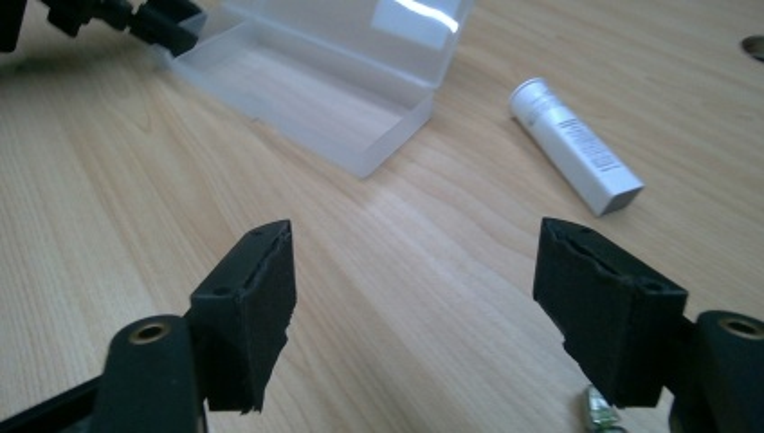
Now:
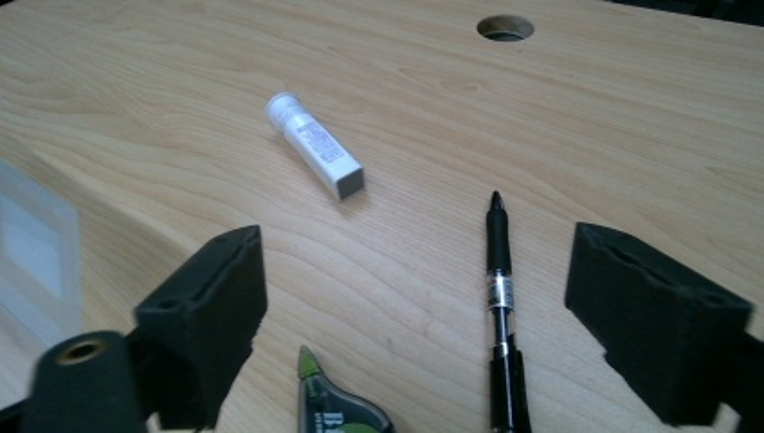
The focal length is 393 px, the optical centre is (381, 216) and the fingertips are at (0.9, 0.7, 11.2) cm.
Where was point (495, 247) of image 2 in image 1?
out of view
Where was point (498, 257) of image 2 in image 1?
out of view
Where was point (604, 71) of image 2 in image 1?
out of view
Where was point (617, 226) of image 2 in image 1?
out of view
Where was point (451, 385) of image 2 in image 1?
out of view
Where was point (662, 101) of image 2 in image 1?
out of view
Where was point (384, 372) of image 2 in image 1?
out of view
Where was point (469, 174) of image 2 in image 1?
[757, 222]
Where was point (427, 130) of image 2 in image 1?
[694, 157]
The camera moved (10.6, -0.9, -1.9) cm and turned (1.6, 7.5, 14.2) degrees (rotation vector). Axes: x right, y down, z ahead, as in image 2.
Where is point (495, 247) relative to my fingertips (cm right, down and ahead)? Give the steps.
Match in image 1: out of view, so can't triangulate
Estimated depth ≈ 19.8 cm
Right of the camera = (x - centre x) * depth / focal length = (495 - 381) * 19.8 / 393 = 5.7 cm
Down from the camera = (y - centre y) * depth / focal length = (247 - 216) * 19.8 / 393 = 1.6 cm
From the fingertips = (right, down, depth) - fingertips = (5.7, 1.6, 19.8) - (0.9, 0.7, 11.2) = (4.8, 0.9, 8.6) cm
Between the fingers? no
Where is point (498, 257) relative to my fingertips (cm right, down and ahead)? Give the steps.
Match in image 1: out of view, so can't triangulate
Estimated depth ≈ 19.4 cm
Right of the camera = (x - centre x) * depth / focal length = (498 - 381) * 19.4 / 393 = 5.8 cm
Down from the camera = (y - centre y) * depth / focal length = (257 - 216) * 19.4 / 393 = 2.0 cm
From the fingertips = (right, down, depth) - fingertips = (5.8, 2.0, 19.4) - (0.9, 0.7, 11.2) = (4.9, 1.3, 8.2) cm
Between the fingers? no
